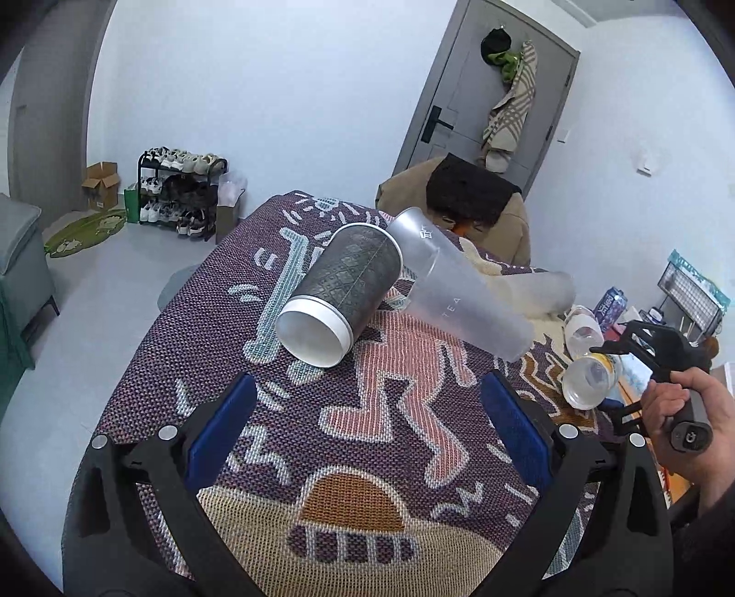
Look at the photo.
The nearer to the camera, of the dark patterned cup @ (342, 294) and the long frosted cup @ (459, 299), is the dark patterned cup.
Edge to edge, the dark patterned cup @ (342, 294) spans 2.7 in.
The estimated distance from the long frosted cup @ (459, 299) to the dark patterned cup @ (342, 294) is 5.5 in.
